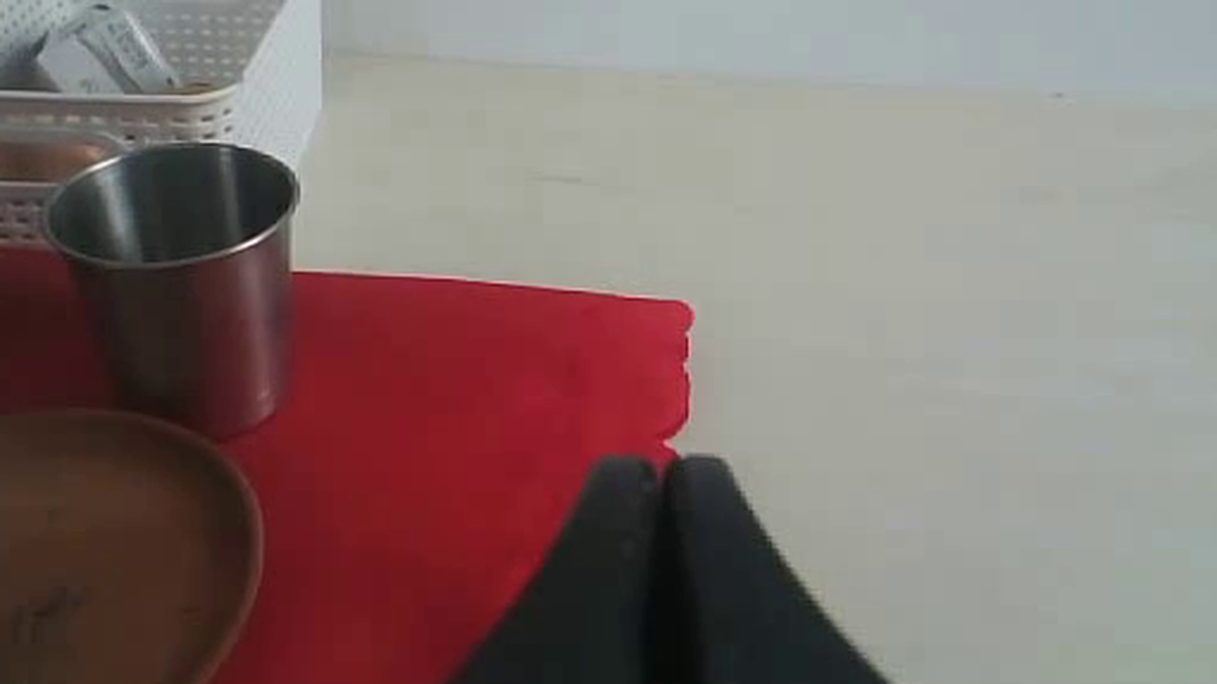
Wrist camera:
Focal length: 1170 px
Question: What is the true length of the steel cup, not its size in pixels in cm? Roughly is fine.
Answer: It comes to about 9 cm.

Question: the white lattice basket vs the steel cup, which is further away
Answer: The white lattice basket.

